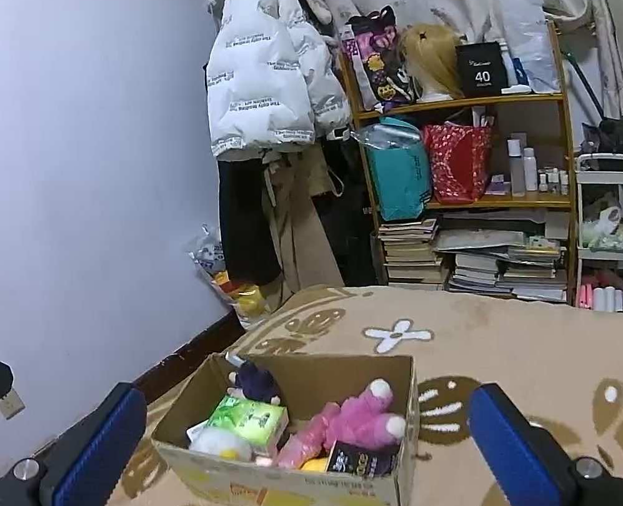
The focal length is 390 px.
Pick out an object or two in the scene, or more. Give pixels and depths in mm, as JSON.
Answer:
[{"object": "small cart", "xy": [607, 236], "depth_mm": 888}, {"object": "cardboard box", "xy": [304, 480], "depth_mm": 267}]

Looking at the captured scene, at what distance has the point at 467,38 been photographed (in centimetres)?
102.6

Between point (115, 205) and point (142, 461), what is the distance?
0.956 meters

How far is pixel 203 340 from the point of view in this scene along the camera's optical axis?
57.20 inches

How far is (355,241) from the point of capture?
1398 millimetres

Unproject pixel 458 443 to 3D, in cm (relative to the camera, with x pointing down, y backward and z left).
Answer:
(20.5, -36.2, -16.1)

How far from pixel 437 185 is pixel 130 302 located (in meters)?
1.091

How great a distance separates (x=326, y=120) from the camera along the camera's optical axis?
112.0 cm

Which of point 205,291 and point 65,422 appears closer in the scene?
point 65,422

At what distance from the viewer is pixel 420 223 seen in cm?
122.9

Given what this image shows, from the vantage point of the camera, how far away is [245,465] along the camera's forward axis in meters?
0.279

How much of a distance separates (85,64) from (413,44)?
42.24 inches

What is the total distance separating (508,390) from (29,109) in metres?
1.360

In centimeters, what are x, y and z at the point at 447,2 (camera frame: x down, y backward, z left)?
(-86.1, -105.7, -46.3)

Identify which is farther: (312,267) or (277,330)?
(312,267)

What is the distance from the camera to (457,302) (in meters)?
0.629

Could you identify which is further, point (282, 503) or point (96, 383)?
point (96, 383)

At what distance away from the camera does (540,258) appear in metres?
1.078
